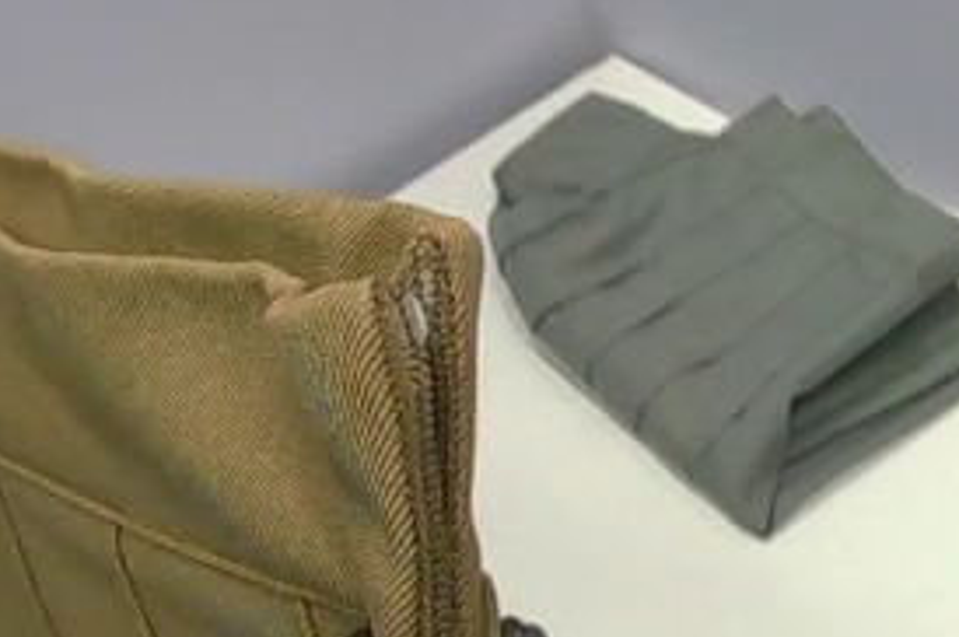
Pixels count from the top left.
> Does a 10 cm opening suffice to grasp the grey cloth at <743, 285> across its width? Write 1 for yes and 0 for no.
0
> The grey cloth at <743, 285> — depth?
764 mm.
